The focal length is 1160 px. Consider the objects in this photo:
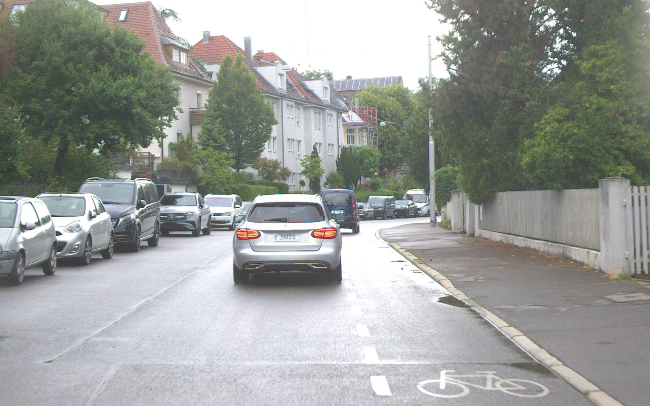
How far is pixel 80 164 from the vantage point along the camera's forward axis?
4451cm

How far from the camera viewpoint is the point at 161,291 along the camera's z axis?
59.5 ft

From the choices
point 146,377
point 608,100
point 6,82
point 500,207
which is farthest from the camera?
point 6,82

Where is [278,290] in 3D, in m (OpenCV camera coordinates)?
(-0.70, 1.44, 18.39)

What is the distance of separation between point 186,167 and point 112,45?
26.6 metres

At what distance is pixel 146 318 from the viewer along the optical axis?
47.2ft

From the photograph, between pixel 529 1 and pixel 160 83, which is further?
pixel 160 83

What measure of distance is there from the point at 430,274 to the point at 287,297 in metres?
5.10

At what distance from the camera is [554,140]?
21645mm

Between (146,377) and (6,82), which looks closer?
(146,377)

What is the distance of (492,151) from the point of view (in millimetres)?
29638

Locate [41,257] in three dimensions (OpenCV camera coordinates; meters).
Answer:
(-4.81, 1.00, 19.82)

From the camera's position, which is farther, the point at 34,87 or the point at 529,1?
the point at 34,87

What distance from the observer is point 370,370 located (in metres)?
10.1

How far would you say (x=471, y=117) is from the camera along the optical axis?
104 feet

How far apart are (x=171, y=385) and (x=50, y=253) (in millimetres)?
11717

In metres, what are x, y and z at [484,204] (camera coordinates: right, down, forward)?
(4.36, 0.15, 31.22)

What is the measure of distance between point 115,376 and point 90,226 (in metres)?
14.9

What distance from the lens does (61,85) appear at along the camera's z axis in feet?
140

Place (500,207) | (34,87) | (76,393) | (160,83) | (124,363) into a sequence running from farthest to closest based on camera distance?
(160,83)
(34,87)
(500,207)
(124,363)
(76,393)

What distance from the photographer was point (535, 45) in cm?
2443

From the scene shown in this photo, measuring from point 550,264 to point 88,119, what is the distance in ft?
84.3

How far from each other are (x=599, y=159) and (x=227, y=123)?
56633 mm
